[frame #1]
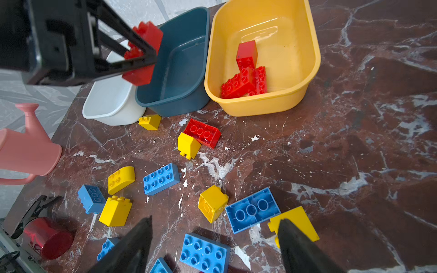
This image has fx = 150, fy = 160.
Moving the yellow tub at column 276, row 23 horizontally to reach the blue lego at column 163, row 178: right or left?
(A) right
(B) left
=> B
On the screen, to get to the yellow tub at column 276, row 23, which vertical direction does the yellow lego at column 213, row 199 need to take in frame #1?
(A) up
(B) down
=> A
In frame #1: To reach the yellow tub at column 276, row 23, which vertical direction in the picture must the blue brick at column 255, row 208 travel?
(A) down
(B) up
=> B
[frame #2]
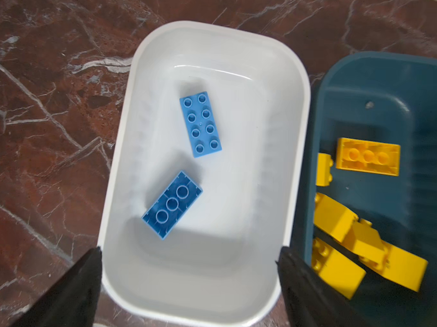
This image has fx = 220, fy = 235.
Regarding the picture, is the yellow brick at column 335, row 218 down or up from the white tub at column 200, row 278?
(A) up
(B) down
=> A
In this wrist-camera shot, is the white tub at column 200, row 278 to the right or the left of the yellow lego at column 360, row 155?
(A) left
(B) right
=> A
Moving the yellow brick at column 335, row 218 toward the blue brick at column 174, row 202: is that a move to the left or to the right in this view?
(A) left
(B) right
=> A
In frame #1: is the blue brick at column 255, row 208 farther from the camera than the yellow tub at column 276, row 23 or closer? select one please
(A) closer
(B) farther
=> A
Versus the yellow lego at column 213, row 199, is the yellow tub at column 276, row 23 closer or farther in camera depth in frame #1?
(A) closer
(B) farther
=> B
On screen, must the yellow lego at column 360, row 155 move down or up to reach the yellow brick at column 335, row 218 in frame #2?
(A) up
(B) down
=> B
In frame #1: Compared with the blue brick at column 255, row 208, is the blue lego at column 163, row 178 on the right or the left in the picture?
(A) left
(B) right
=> A
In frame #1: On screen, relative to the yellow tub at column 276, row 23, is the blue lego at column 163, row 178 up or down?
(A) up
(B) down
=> B
